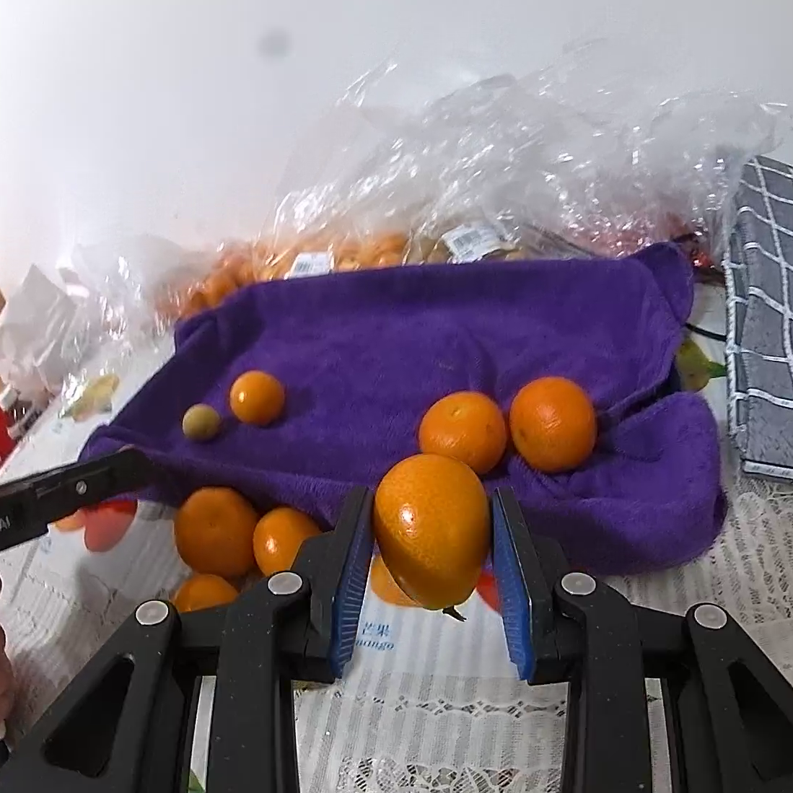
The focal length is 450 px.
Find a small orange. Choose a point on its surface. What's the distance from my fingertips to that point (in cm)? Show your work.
Where the fingertips would meet: pixel (432, 509), depth ≈ 12.9 cm
Small orange: pixel (553, 414), depth ≈ 17.6 cm
Ahead = object depth - fingertip depth = 17.6 - 12.9 = 4.7 cm
Right of the fingertips ≈ 4.9 cm
Down from the fingertips ≈ -2.5 cm
Distance = sqrt(ahead^2 + right^2 + down^2) = sqrt(4.7^2 + 4.9^2 + (-2.5)^2) = 7.2 cm
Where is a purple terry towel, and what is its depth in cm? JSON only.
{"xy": [364, 349], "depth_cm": 30.8}
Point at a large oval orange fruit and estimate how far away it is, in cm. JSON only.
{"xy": [432, 519], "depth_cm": 10.2}
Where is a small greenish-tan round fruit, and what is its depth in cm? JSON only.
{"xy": [200, 421], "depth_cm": 25.0}
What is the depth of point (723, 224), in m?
0.25
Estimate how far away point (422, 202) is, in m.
0.39
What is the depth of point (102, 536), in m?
0.21
